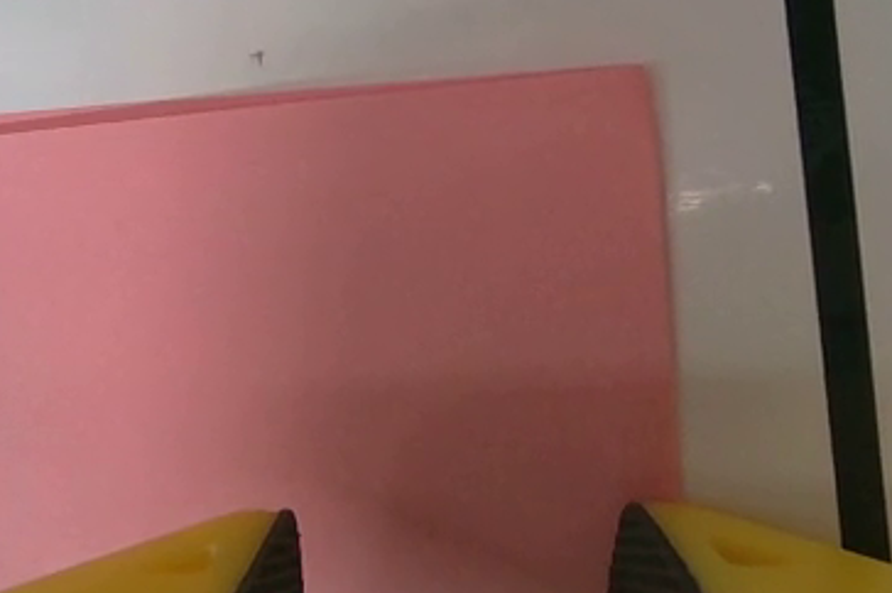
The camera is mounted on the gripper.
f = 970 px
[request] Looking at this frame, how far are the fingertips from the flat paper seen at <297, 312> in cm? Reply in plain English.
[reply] The distance from the fingertips to the flat paper seen at <297, 312> is 3.0cm.
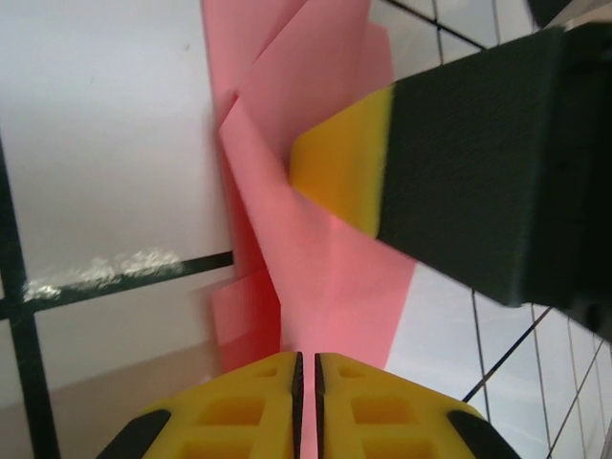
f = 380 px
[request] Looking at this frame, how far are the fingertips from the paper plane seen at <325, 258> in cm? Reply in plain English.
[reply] The distance from the fingertips to the paper plane seen at <325, 258> is 4.5cm.
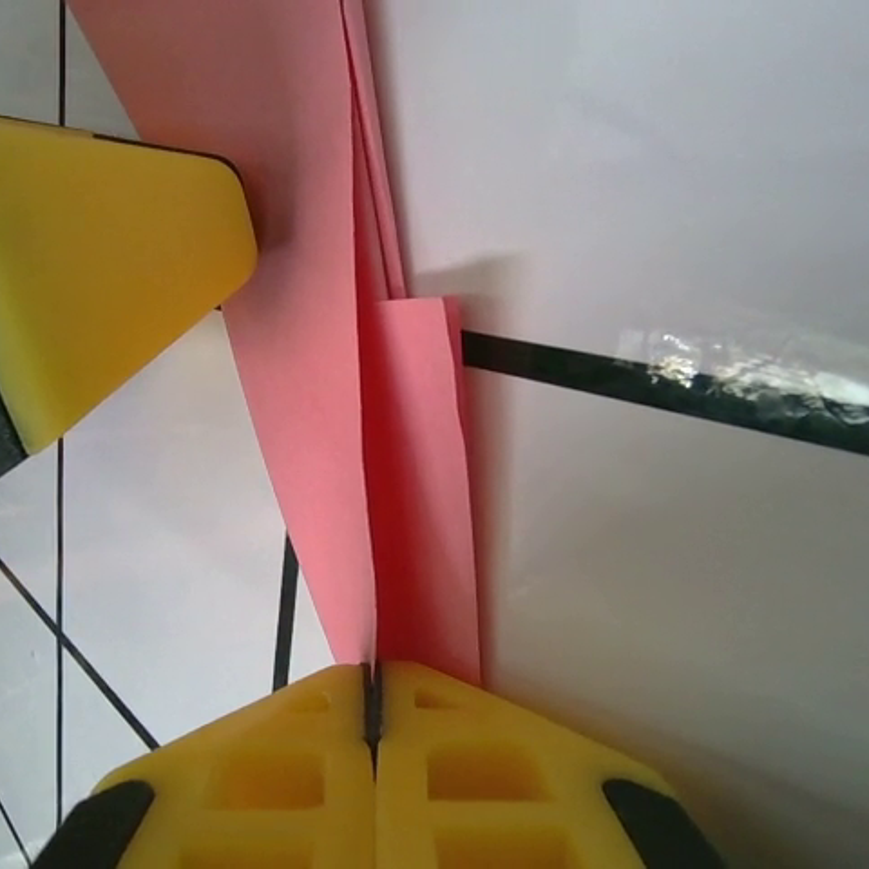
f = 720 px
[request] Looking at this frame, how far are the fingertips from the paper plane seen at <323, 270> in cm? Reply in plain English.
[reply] The distance from the fingertips to the paper plane seen at <323, 270> is 5.8cm.
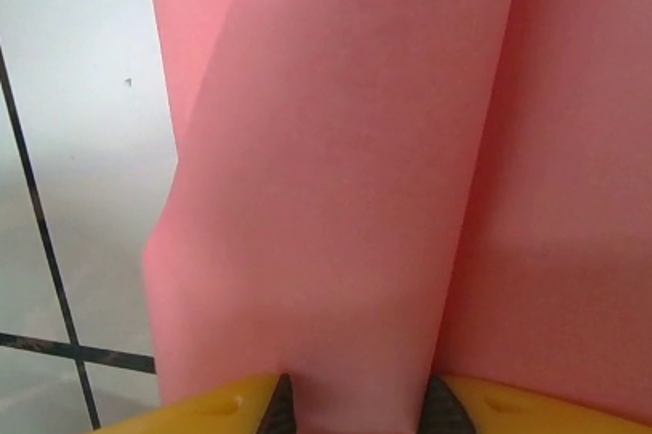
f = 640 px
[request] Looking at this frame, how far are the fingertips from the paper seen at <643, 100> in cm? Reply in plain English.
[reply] The distance from the fingertips to the paper seen at <643, 100> is 5.8cm.
